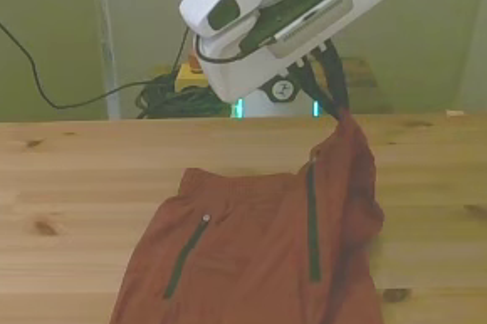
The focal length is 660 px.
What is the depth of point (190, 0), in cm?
62.7
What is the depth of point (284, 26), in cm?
63.3
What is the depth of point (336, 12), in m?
0.640
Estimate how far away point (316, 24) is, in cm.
64.0
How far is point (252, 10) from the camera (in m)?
0.614
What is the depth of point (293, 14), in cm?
63.1
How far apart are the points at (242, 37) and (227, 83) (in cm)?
4.6
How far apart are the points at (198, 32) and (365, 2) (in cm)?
17.2
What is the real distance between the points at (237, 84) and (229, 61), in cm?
2.7
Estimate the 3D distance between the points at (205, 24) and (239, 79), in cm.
7.5
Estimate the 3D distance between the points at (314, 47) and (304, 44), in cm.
1.8
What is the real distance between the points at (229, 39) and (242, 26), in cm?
2.0
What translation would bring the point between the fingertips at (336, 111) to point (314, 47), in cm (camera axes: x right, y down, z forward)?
-3.5, -5.9, -5.6
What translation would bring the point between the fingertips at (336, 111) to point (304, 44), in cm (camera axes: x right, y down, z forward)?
-4.7, -6.0, -6.9
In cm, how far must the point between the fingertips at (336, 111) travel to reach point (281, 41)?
12.2
